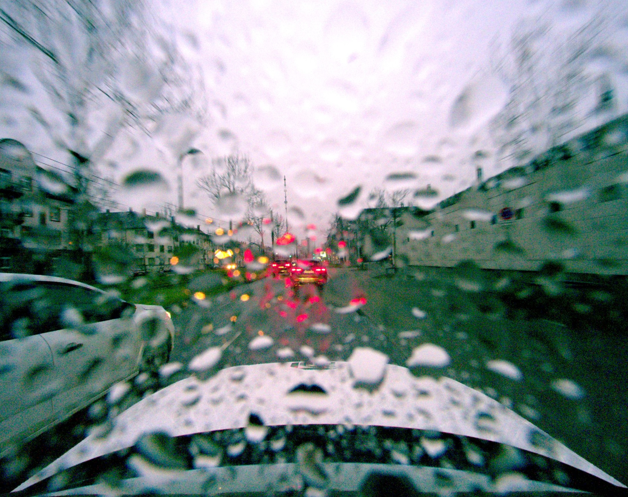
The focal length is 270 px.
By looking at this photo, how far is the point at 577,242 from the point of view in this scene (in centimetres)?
1292

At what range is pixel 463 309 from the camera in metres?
7.01

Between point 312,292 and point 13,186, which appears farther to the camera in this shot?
point 13,186

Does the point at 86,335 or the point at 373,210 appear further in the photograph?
the point at 373,210

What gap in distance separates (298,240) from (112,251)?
2581 inches

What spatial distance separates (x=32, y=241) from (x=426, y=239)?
50.2 metres

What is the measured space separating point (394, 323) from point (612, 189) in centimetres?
1196

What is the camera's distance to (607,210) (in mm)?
11642

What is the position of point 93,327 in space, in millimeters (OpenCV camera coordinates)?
(-2139, 759, 2596)

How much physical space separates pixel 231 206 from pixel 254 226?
1283 centimetres

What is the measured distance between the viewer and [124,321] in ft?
9.77

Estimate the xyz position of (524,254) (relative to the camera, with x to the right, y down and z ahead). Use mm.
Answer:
(12211, 365, 16068)

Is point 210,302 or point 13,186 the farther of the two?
point 13,186

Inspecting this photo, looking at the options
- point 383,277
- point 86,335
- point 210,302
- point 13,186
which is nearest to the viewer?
point 86,335

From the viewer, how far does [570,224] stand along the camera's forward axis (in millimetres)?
13294

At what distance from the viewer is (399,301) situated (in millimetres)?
8824

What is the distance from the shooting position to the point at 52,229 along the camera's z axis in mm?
39201

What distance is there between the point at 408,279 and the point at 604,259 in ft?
26.6

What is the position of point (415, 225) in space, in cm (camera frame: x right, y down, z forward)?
(1212, -270, 3289)

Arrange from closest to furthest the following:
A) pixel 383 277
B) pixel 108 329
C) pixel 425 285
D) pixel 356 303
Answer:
pixel 108 329, pixel 356 303, pixel 425 285, pixel 383 277

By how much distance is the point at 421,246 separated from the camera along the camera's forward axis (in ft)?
103

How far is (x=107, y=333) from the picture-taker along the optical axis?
8.87 ft

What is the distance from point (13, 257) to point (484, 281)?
50028 mm
